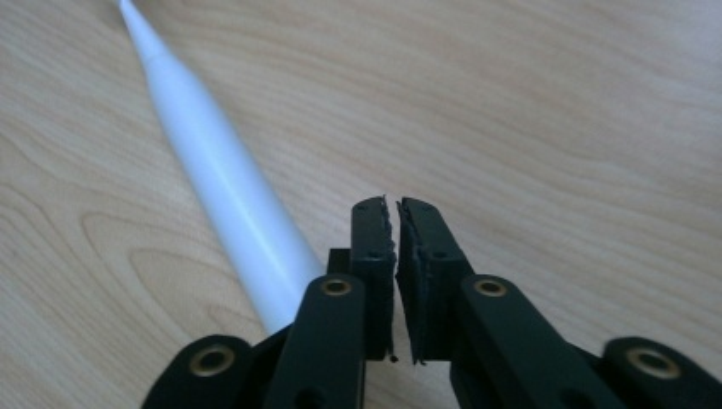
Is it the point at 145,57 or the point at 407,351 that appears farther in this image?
the point at 145,57

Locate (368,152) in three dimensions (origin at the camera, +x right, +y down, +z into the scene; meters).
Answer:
(0.004, -0.022, 0.157)

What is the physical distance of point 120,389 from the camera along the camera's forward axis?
0.119 meters

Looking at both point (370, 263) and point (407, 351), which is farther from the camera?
point (407, 351)

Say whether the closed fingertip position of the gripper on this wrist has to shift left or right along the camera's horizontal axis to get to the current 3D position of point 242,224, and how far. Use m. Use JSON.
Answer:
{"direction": "left", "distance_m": 0.050}

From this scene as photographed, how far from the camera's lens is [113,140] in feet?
0.533

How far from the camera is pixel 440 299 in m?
0.077

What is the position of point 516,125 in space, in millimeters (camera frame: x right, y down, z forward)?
(69, -35, 162)

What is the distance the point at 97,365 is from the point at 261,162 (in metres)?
0.091

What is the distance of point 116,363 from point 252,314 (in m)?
0.047

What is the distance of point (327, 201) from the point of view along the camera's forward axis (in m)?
0.147

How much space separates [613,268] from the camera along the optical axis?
0.133m

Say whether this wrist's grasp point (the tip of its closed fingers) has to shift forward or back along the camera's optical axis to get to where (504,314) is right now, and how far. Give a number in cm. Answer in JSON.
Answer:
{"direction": "back", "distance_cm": 5.0}

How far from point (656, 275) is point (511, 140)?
7.2 cm

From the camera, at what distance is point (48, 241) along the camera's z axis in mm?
142

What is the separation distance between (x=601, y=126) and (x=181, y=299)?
185 mm

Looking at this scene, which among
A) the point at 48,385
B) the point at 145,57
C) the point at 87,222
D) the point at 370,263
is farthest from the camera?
the point at 145,57

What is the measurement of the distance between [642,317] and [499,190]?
6.4cm

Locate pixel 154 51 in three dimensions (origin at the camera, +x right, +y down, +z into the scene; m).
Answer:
(-0.096, -0.072, 0.171)

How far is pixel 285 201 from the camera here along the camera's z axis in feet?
0.483

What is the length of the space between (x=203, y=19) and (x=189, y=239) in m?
0.126

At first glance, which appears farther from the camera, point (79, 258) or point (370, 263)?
point (79, 258)

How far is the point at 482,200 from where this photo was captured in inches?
5.75

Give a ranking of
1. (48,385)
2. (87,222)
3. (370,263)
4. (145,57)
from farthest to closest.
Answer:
(145,57) > (87,222) > (48,385) > (370,263)

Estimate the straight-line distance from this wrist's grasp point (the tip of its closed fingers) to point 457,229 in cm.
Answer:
4.0

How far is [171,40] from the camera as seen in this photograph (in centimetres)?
19.0

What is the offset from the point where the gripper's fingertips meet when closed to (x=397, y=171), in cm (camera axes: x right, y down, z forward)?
(0.7, -2.2, 4.0)
